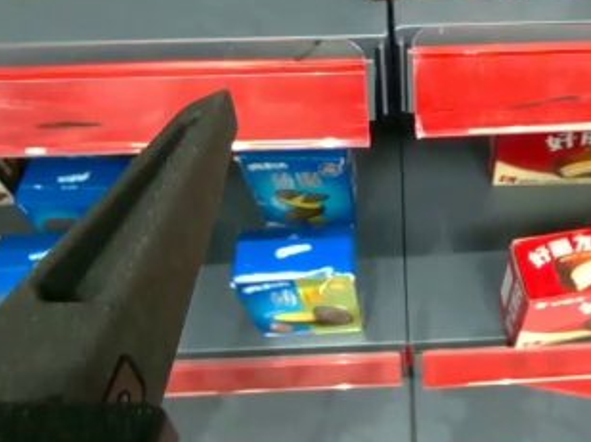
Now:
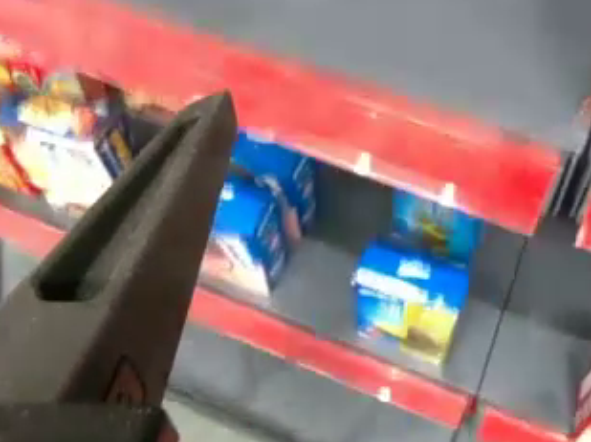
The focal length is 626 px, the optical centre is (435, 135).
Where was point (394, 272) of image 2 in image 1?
[273, 258]
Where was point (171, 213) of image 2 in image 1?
on the gripper
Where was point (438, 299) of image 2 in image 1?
[327, 267]
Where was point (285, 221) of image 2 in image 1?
hidden
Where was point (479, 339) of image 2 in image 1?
[391, 293]
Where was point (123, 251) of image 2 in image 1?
on the gripper
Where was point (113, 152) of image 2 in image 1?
out of view
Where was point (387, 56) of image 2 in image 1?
[134, 8]
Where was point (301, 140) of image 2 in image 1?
[71, 140]
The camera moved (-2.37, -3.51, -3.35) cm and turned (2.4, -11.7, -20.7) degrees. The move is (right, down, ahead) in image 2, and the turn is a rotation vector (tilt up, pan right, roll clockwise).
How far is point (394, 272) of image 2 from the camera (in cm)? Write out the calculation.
In image 1: (273, 258)
Lens distortion: small
Corrected for the turn = (273, 258) rotated by (-2.4, 11.7, 20.7) degrees = (365, 239)
Disparity in y = 239 − 272 = -33 px
Pixels from centre = 239 − 135 = 104 px
Depth = (focal length × move down − pixels from centre × move ahead) ÷ disparity = (626 × (-3.51) − 104 × (-3.35)) ÷ (-33) = (-2197.26 − (-348.4)) ÷ (-33) = -1848.86 ÷ (-33) = 56.0 cm
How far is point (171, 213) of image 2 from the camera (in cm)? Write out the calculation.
In image 1: it moves with the camera, so can't triangulate
Depth ≈ 9.4 cm
